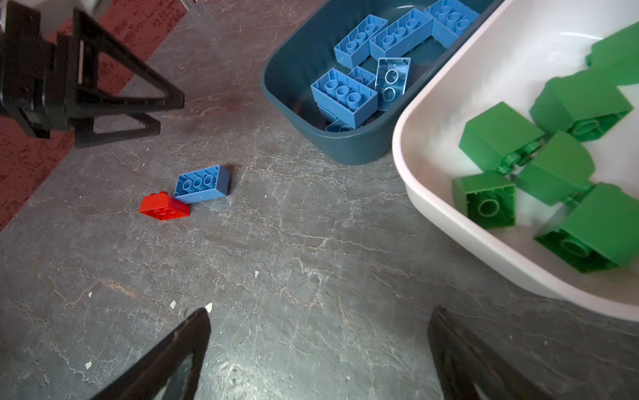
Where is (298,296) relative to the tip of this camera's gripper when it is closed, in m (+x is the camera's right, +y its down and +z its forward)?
(-0.014, 0.037, 0.111)

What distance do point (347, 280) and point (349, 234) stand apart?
39mm

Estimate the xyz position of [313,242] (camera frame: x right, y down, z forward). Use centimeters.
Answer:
(-0.3, 4.5, 22.1)

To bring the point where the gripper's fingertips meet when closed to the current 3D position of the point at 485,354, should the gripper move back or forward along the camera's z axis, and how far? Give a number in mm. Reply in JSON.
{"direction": "back", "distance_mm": 27}

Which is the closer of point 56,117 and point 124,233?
point 56,117

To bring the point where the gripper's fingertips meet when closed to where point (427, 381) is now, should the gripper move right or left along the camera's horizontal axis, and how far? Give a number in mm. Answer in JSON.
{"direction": "right", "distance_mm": 79}

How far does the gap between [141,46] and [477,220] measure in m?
0.77

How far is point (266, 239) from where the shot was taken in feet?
0.78

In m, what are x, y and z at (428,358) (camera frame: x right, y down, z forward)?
(0.081, 0.109, 0.160)

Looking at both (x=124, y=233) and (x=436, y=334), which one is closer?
(x=436, y=334)

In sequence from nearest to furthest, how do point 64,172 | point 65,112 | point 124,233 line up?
point 65,112 → point 124,233 → point 64,172

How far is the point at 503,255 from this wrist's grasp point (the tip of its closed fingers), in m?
0.10

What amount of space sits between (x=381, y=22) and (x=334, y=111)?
14.8 cm

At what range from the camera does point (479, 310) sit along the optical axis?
0.529 feet

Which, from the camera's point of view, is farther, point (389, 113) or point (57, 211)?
point (57, 211)

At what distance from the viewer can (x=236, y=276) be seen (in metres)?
0.23

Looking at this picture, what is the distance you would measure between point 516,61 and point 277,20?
0.37m

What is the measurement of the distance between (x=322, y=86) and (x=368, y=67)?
8.6cm

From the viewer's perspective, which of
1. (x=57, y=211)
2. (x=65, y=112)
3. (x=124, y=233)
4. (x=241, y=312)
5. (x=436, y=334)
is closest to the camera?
(x=436, y=334)

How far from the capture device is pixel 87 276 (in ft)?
0.99

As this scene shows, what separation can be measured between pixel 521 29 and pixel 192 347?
0.33 metres

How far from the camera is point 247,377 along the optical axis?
0.19 metres

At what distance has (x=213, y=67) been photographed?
0.42 meters

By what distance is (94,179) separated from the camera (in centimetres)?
39.4

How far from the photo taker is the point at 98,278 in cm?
29.5

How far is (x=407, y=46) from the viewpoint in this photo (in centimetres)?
26.2

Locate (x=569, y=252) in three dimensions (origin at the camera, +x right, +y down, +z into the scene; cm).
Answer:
(16.8, 3.6, 14.9)
